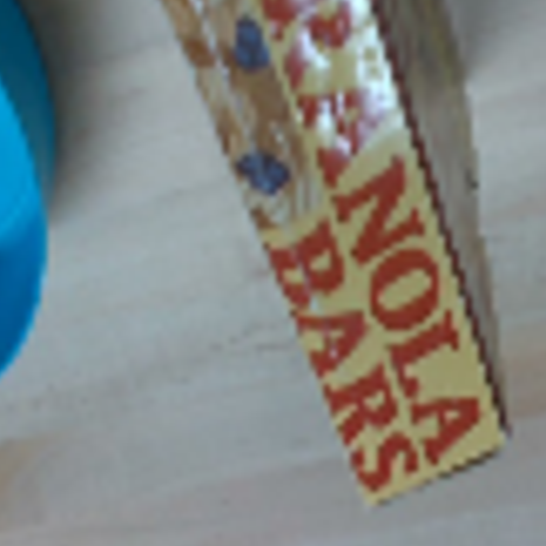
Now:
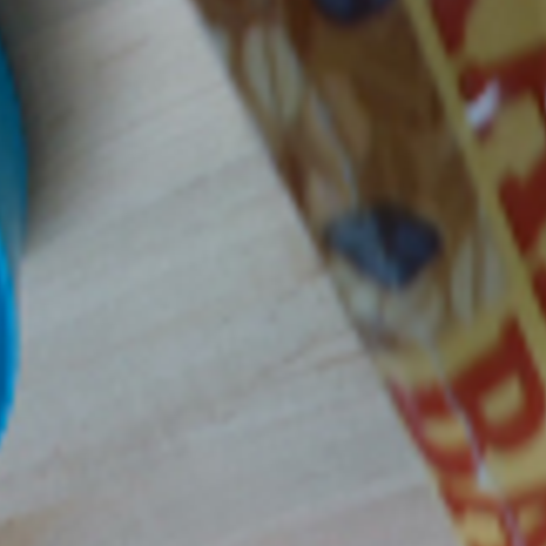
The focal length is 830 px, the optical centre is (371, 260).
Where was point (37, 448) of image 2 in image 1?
[38, 383]
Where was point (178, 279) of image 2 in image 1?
[157, 265]
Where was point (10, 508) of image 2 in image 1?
[11, 431]
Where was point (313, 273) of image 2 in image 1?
[255, 274]
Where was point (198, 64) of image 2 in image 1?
[185, 108]
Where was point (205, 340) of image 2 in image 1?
[173, 316]
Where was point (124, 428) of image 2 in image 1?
[106, 377]
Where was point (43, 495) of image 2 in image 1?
[38, 424]
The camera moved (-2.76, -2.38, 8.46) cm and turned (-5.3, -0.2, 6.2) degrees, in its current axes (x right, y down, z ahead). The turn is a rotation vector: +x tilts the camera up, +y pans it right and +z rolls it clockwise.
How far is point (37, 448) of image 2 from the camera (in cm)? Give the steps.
Match in image 1: (38, 383)
Lens distortion: small, but non-square pixels can throw off triangulation
Estimated depth ≈ 26.4 cm
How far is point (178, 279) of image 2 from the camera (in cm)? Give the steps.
Match in image 1: (157, 265)
Lens distortion: small
Without the rotation = (157, 265) rotated by (5.3, 0.2, -6.2) degrees = (157, 211)
Parallax in y = 211 - 279 = -68 px
Pixels from centre = 211 - 260 = -49 px
Depth = (focal length * move down - pixels from centre * move ahead) / parallax = (830 * (-2.38) - (-49) * 8.46) / (-68) = (-1975.4 - (-414.54)) / (-68) = -1560.86 / (-68) = 23.0 cm
